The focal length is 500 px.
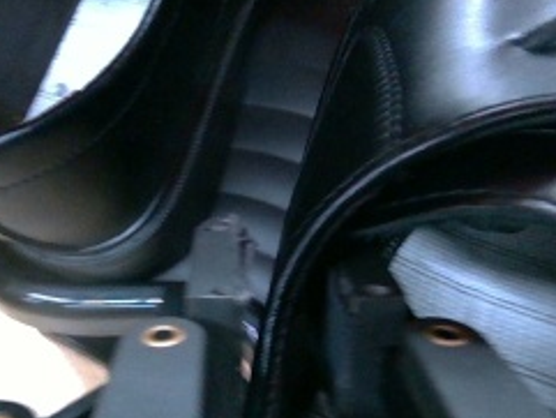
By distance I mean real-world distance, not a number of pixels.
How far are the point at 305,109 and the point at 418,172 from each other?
122 millimetres

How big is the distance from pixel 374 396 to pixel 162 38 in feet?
0.338

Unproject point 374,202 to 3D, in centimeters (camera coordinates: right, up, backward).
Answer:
(1.6, 0.1, -8.5)

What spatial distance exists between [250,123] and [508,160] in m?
0.130

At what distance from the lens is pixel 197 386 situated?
2.40 inches

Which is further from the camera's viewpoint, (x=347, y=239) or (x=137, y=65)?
(x=137, y=65)

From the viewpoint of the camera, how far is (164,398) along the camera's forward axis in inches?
2.30

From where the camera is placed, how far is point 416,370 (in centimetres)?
6.7

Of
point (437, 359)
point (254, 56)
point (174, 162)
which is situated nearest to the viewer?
point (437, 359)

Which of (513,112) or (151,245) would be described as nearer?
(513,112)

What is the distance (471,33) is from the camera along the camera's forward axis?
88 millimetres

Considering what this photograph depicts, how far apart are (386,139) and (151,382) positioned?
0.052 m

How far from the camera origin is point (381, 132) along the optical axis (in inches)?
3.35

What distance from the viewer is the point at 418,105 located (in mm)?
84

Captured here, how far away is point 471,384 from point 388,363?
0.014 metres

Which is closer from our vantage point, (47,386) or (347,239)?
(347,239)

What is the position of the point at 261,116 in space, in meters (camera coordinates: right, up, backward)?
(-0.007, 0.036, -0.199)

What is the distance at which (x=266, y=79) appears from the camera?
7.99 inches

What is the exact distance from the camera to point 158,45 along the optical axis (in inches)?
5.14

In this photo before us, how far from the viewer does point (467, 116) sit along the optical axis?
7.8 cm

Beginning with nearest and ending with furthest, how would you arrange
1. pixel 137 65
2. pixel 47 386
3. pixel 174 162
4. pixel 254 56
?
pixel 137 65 → pixel 174 162 → pixel 254 56 → pixel 47 386

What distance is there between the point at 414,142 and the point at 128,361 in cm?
5.3

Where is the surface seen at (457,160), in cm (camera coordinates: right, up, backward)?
(2.8, 0.8, -8.2)
